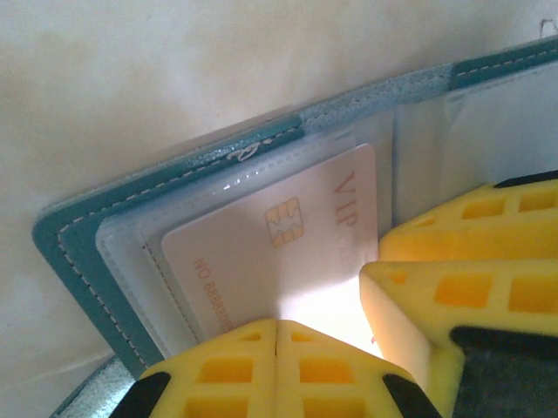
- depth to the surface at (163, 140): 7 centimetres
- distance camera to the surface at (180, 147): 7 centimetres
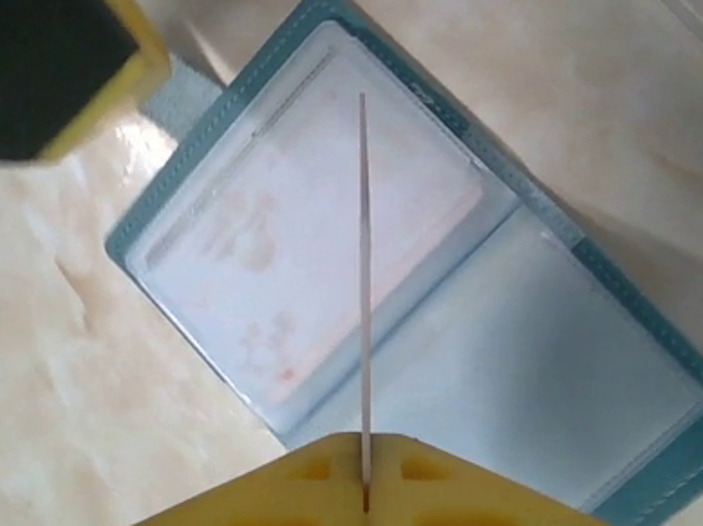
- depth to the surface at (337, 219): 19 centimetres
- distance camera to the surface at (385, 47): 19 centimetres
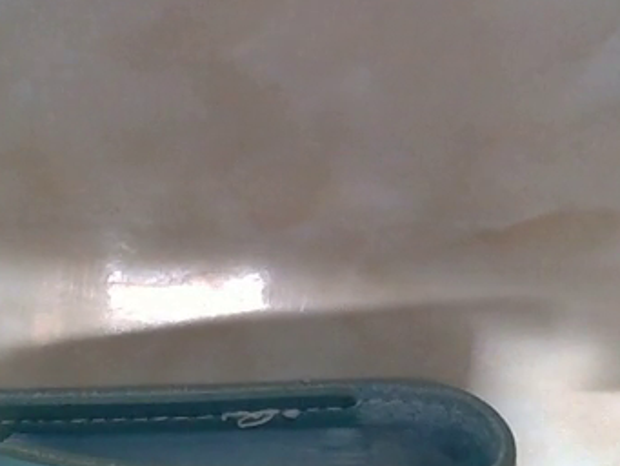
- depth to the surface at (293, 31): 8 centimetres
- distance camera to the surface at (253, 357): 10 centimetres
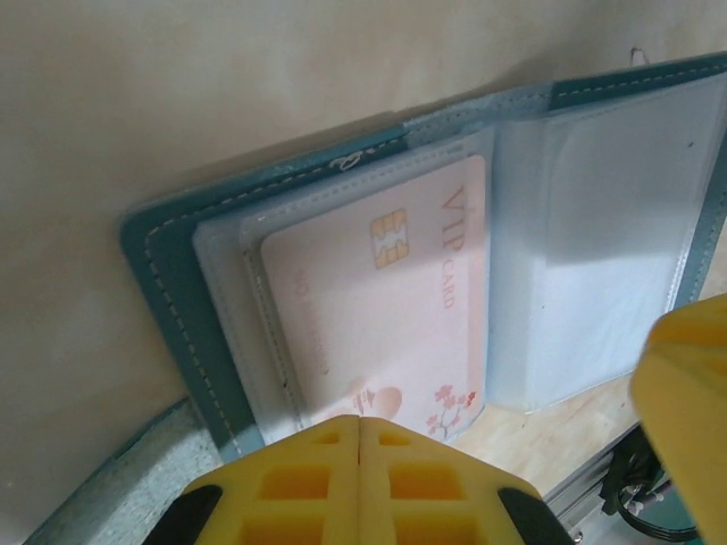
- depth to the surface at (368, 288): 10 centimetres
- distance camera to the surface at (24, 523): 8 centimetres
